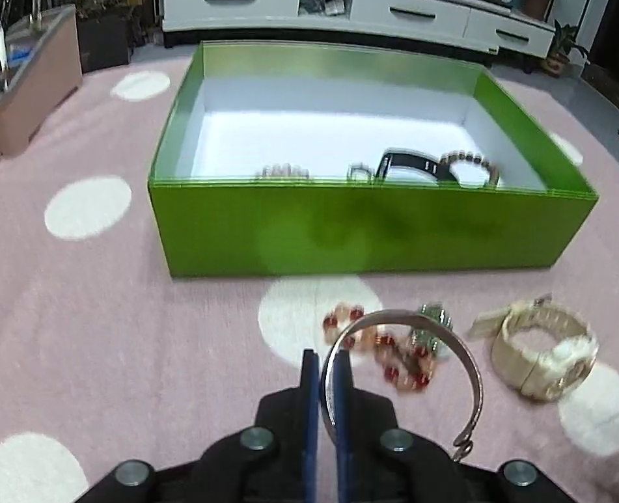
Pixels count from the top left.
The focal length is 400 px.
(1) Looking at this photo, would you say point x=442, y=231 is nearer to the camera than point x=139, y=172? (yes/no)
Solution: Yes
(2) Can you tell me whether point x=562, y=144 or point x=269, y=250 is closer to the camera?
Solution: Point x=269, y=250
(3) Is point x=497, y=148 nearer the camera than point x=61, y=280 is? (yes/no)
Solution: No
(4) How far is point x=209, y=220 from where the picture was taken?
Solution: 20.0 centimetres
(5) how far is point x=442, y=231 from point x=269, y=250 in real life
Solution: 10.1 centimetres
